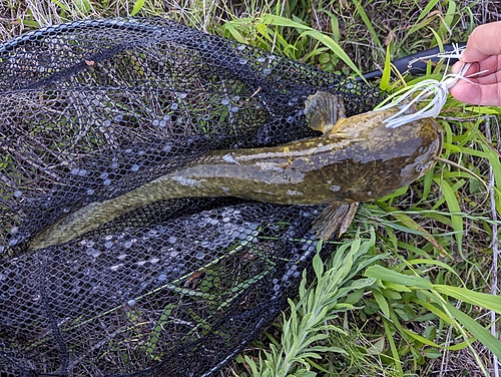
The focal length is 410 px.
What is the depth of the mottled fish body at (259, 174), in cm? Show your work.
Opposite edges: (29, 247), (440, 133)
Real size ≈ 39.4 cm
Size in pixels = √((440 - 29)² + (247 - 133)²) = 427 px
Depth = focal length × real size / size in pixels = 410 × 39.4 / 427 = 37.8 cm
